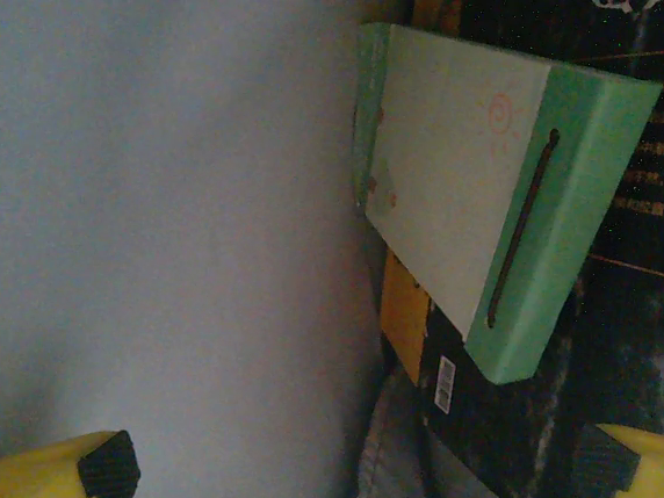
**Which side of the black book at (635, 290) is the yellow book at (405, 314) on in the image, left or right?**
left

**For reaching the green-white packet at (473, 197), does the black book at (635, 290) go up or down in the picture?**
up

**Reply with right or left: which side of the black book at (635, 290) is the green-white packet at (473, 197) on in the image?**
left

**which way does the green-white packet at (473, 197) move in the image to get to the yellow book at (405, 314), up or down?**
down

